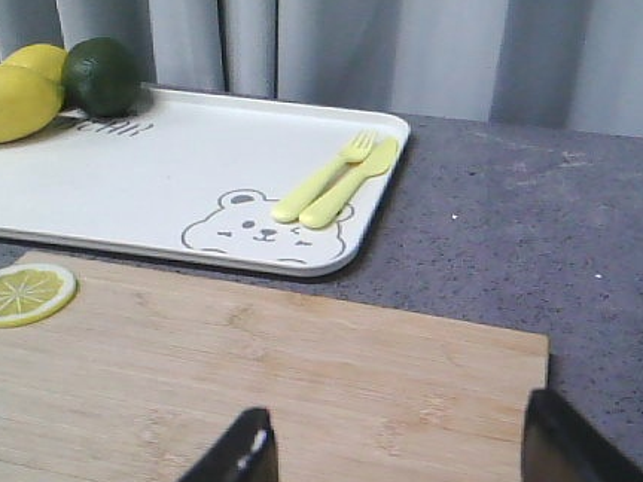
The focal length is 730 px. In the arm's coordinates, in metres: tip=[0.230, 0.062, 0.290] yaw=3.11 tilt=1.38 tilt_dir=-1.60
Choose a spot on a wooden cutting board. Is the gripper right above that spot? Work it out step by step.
Wooden cutting board: pixel (63, 420)
Going straight down, the gripper lands: below the image
Gap right in the image ≈ -0.159 m
Gap up in the image ≈ 0.171 m
Image right, in the arm's axes = (cos(yaw), sin(yaw)) = (cos(3.11), sin(3.11)) = (-1.000, 0.032)
Image up, in the arm's axes = (-sin(yaw), cos(yaw)) = (-0.032, -1.000)
Move = gap right × image right + gap up × image up = -0.159 × (-1.000, 0.032) + 0.171 × (-0.032, -1.000) = (0.154, -0.176) m
Goal = tip + move = (0.230, 0.062) + (0.154, -0.176) = (0.384, -0.114) m
Distance to move = √(0.154² + (-0.176)²) = 0.234 m
Lined up (within 0.02 m)? 0.234 ≥ 0.02, so no
